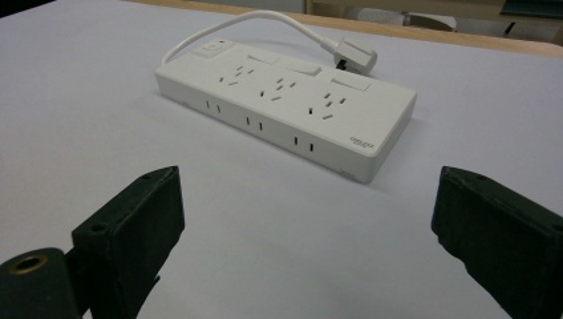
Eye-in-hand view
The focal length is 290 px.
What is the distance between the camera and the surface at (105, 162)? Reply in plain English.
Answer: The surface at (105, 162) is at a depth of 21.3 centimetres.
Am I right that the surface at (215, 87) is closer to the camera than the surface at (321, 114), or not? (Y/N)
Answer: N
How do the surface at (185, 118) and the surface at (307, 162) compare, which is closer to the camera? Reply in plain English.
Answer: Depth-wise, of the surface at (185, 118) and the surface at (307, 162), the nearer is the surface at (307, 162).
